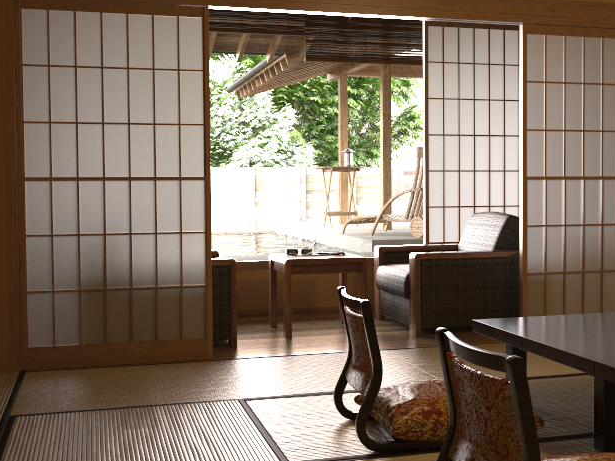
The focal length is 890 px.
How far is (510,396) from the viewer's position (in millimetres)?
2081

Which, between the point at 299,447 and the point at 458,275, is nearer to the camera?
the point at 299,447

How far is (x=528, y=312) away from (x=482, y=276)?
255cm

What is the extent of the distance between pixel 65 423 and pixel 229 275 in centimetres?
180

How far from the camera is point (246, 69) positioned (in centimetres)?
1787

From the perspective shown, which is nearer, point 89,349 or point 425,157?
point 89,349

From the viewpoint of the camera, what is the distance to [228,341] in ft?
17.8

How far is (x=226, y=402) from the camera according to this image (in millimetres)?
3947

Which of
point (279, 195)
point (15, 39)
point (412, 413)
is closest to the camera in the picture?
point (412, 413)

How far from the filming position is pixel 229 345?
5.39m

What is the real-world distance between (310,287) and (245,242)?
3.41 m

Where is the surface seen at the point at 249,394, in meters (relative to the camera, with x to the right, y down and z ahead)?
(-0.26, 0.75, 4.08)

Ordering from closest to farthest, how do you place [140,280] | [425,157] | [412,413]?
[412,413] → [425,157] → [140,280]

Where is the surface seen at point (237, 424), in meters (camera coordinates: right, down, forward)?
(-0.28, 0.77, 3.57)

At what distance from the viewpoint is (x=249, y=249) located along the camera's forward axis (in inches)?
349

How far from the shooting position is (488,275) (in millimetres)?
5682

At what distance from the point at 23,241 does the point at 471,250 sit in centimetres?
298

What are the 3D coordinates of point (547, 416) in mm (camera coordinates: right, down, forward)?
(985, 764, 3593)

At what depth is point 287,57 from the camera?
8402mm

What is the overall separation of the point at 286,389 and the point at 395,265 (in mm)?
2102

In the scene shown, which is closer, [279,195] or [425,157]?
[425,157]

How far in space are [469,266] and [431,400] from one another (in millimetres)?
2518

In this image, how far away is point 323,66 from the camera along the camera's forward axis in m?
10.2
